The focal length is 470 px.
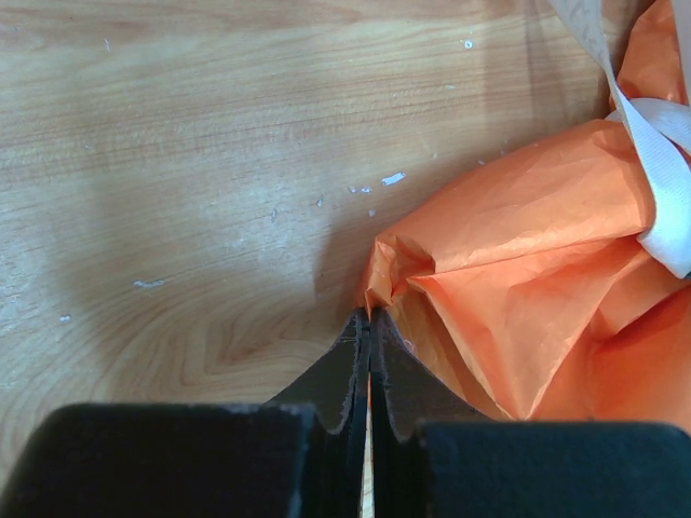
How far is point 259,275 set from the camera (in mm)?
136

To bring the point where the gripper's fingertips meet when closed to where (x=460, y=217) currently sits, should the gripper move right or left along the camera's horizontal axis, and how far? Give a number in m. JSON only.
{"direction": "right", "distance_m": 0.024}

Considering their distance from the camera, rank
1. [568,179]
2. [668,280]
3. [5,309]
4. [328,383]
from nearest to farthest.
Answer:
[328,383] → [5,309] → [568,179] → [668,280]

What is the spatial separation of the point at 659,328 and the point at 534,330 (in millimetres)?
58

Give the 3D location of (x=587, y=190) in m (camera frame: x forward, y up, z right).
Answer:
(0.131, 0.020, 0.071)

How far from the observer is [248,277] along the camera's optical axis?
0.13 meters

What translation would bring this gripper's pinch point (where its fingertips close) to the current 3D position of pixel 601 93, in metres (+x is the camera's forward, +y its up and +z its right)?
(0.041, 0.089, 0.100)

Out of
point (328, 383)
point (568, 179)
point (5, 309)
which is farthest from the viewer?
point (568, 179)

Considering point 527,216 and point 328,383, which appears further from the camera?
point 527,216

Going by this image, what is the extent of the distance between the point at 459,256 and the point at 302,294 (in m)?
0.05

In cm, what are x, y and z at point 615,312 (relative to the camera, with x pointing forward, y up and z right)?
(16.1, -1.9, 9.7)

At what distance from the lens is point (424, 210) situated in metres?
0.14

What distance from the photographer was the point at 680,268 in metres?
0.15

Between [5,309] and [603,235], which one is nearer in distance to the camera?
[5,309]

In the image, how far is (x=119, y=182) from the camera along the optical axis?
116 mm

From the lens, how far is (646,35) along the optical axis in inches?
6.94

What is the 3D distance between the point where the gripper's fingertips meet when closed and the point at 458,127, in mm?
72

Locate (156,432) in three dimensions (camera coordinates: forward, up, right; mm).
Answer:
(32, -12, -13)

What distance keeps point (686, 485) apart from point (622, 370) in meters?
0.15

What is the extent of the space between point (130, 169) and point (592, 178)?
0.13m

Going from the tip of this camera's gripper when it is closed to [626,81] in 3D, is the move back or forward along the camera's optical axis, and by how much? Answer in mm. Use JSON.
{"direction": "forward", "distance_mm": 29}

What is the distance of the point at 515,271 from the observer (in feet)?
0.46

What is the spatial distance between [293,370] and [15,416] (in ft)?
0.23

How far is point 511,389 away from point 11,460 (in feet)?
0.42

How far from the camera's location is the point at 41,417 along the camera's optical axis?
0.382ft

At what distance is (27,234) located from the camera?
110 mm
